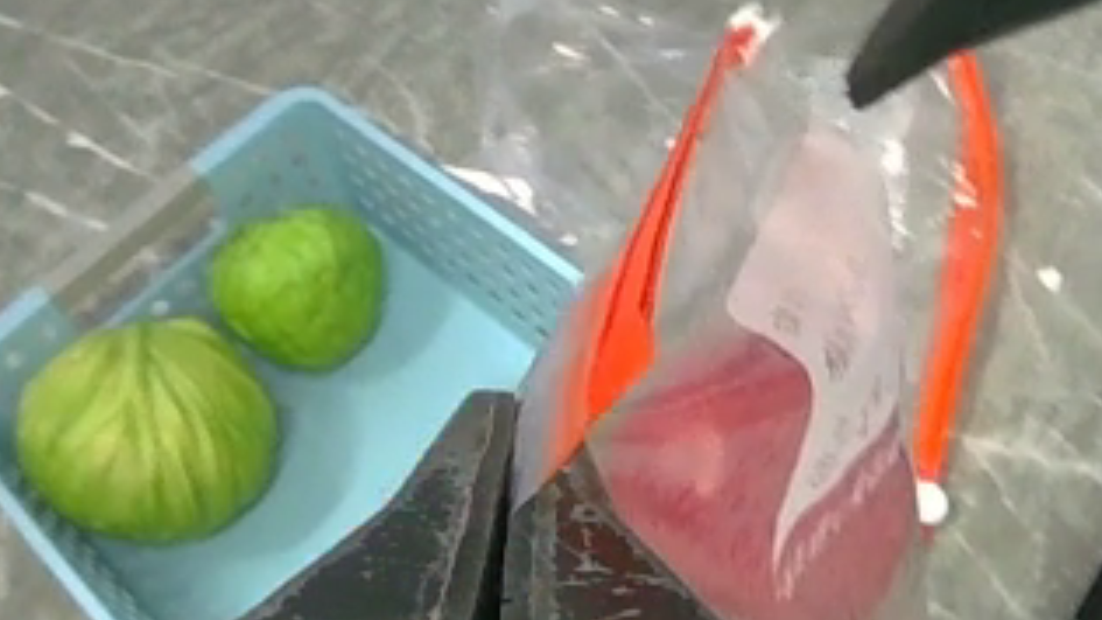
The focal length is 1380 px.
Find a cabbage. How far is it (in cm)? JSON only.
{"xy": [145, 429], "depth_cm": 51.4}
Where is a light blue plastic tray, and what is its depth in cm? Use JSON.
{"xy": [481, 288], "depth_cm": 60.1}
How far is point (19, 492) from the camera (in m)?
0.52
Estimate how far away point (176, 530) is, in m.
0.53
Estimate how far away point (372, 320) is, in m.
0.59
